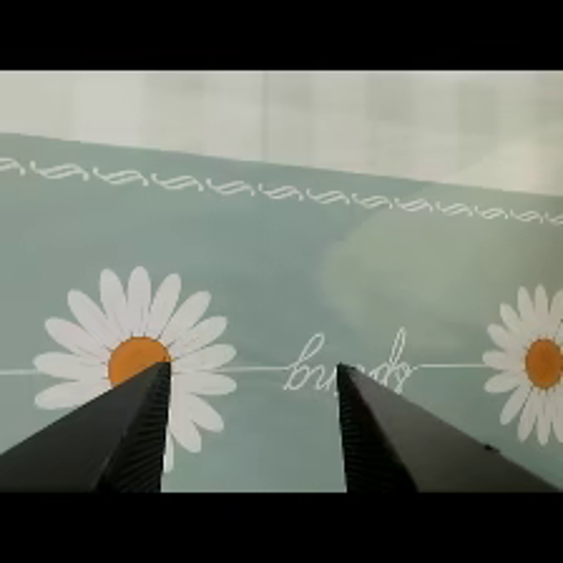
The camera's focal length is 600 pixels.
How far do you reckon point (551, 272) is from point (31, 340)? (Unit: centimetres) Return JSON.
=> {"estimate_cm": 38.6}
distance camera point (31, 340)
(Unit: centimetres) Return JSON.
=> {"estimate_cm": 33.4}
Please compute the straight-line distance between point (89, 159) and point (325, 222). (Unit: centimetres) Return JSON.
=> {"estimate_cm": 15.6}
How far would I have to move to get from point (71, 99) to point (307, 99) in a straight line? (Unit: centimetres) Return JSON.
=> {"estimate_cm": 15.4}
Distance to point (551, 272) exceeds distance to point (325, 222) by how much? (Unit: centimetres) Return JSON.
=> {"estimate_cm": 7.0}
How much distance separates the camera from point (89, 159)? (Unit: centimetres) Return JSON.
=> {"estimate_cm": 35.3}
